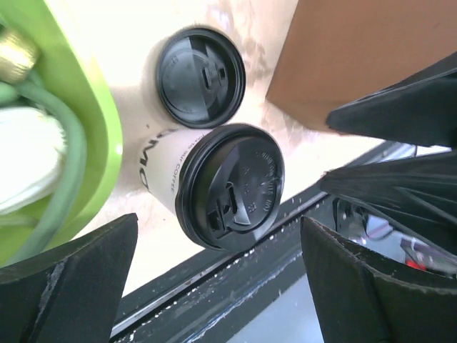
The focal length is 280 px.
> What's the depth to the black sip lid seen at column 232, row 178? Round it.
17 centimeters
